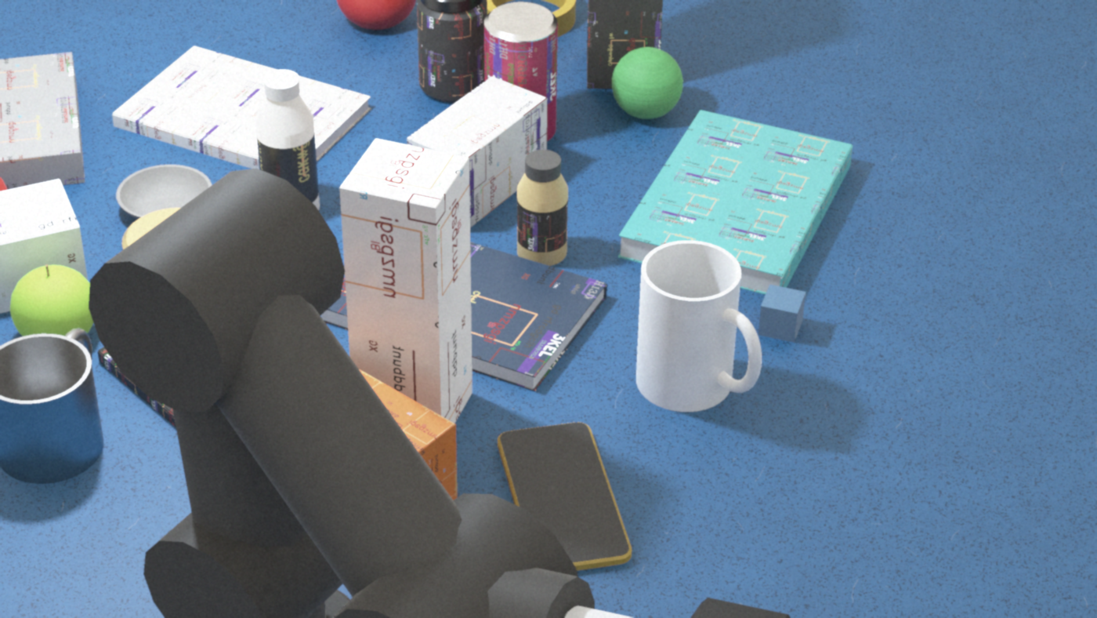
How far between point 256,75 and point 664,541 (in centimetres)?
71.1

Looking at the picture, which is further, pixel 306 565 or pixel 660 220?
pixel 660 220

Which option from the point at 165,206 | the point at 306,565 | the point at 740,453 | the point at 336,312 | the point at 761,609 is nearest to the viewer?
the point at 761,609

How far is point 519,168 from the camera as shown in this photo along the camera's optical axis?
6.161 ft

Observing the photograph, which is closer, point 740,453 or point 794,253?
point 740,453

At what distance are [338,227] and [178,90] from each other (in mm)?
258

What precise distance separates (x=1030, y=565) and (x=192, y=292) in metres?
0.68

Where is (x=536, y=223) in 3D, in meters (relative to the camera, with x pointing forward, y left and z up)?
(1.776, 0.010, 0.072)

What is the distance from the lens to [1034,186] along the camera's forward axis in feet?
6.25

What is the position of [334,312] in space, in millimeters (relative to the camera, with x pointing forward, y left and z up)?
(1727, 175, -3)

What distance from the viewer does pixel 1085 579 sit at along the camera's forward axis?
1518 mm

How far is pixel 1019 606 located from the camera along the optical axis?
1496 millimetres

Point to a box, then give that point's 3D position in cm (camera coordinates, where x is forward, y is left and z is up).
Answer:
(410, 272), at (152.6, 10.0, 2.6)

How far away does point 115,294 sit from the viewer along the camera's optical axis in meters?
1.20

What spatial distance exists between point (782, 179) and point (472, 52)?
0.32m

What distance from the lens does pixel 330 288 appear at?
4.091 feet

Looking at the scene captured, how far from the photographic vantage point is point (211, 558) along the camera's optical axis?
129.2 centimetres

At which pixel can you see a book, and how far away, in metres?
(227,107), 1.967 metres

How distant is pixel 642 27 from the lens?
1.98 m
